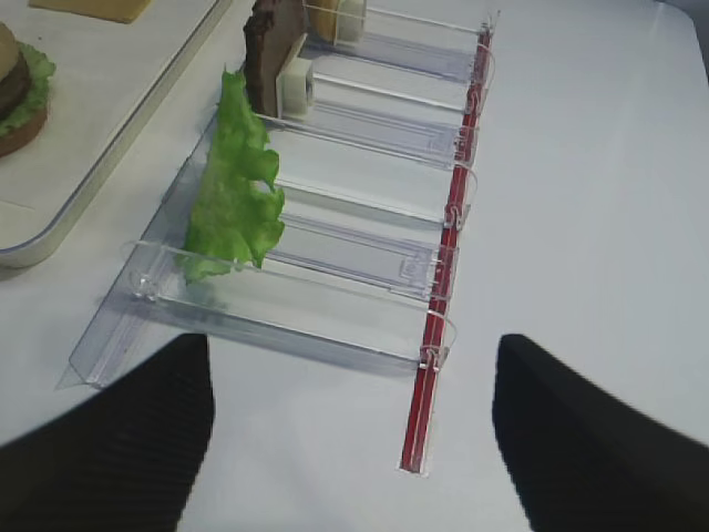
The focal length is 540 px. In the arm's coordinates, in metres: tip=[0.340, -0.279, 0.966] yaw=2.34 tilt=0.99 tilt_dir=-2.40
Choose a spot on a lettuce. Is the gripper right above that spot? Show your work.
Lettuce: at (235, 224)
Spot straight below the gripper: (338, 502)
Error right in the picture ≈ -0.057 m
Error up in the picture ≈ 0.122 m
Picture right, in the arm's axes = (cos(yaw), sin(yaw)) = (cos(2.34), sin(2.34)) = (-0.696, 0.718)
Picture up, in the arm's axes = (-sin(yaw), cos(yaw)) = (-0.718, -0.696)
Move = error right × picture right + error up × picture up = -0.057 × (-0.696, 0.718) + 0.122 × (-0.718, -0.696) = (-0.048, -0.126) m
Goal = tip + move = (0.340, -0.279) + (-0.048, -0.126) = (0.292, -0.405) m
Length of the move = √((-0.048)² + (-0.126)²) = 0.135 m
Lined up (within 0.02 m)? 0.135 ≥ 0.02, so no
